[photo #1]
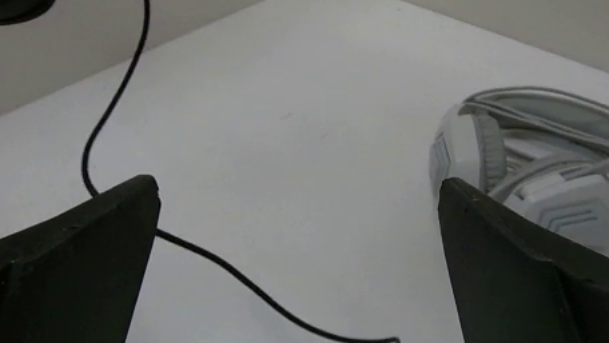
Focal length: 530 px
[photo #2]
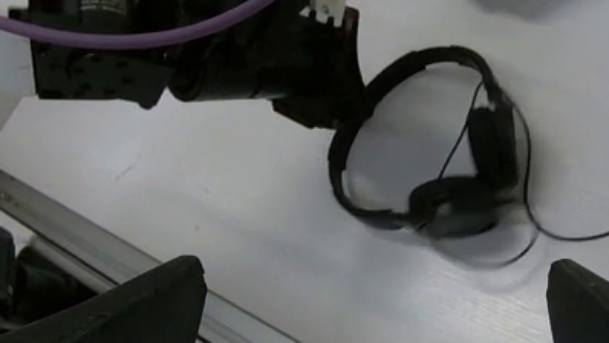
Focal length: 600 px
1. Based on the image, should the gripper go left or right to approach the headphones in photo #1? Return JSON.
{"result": "right"}
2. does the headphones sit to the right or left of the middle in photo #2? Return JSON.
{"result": "right"}
